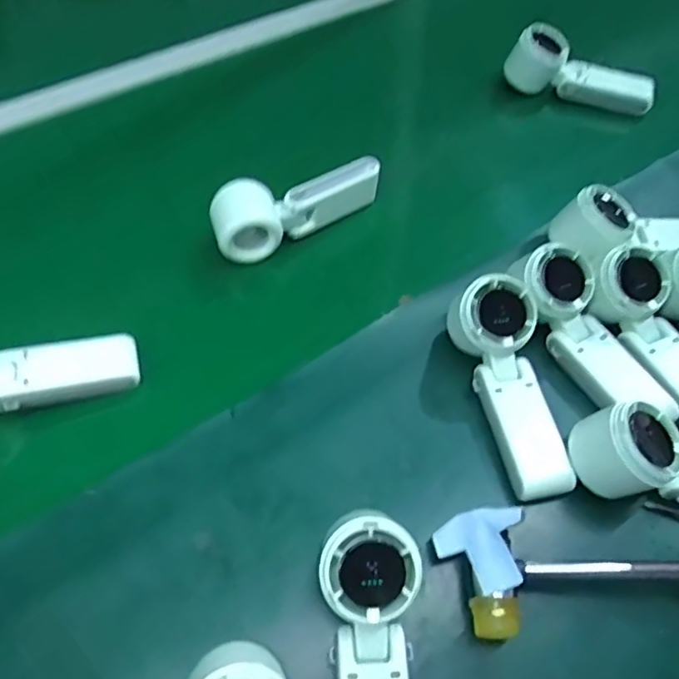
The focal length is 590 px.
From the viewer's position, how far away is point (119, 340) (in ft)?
1.524

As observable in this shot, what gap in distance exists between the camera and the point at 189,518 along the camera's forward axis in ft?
1.306

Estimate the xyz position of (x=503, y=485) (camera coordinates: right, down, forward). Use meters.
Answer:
(0.117, 0.104, 0.416)

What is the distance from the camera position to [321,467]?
428mm

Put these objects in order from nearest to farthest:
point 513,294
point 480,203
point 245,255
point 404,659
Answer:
point 404,659 < point 513,294 < point 245,255 < point 480,203

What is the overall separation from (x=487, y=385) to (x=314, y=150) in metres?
0.884

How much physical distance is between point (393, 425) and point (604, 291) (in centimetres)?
19.3

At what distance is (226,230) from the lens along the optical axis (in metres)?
0.513

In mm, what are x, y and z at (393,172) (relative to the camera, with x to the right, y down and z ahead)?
(105, -325, 1144)

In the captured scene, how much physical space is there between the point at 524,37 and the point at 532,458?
0.512m

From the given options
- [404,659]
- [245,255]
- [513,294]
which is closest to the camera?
[404,659]

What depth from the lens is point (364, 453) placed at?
433 mm

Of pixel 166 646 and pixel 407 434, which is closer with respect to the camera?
pixel 166 646

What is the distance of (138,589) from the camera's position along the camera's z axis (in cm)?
37.0

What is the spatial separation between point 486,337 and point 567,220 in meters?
0.146

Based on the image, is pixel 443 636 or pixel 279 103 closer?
pixel 443 636

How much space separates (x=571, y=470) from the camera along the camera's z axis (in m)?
0.405

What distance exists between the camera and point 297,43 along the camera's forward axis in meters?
1.020

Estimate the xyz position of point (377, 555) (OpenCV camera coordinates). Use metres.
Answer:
(0.022, 0.126, 0.341)

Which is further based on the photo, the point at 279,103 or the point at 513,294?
the point at 279,103

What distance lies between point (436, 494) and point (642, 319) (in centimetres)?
21.7

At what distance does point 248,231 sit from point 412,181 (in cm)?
68.8

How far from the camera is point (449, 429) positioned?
438mm
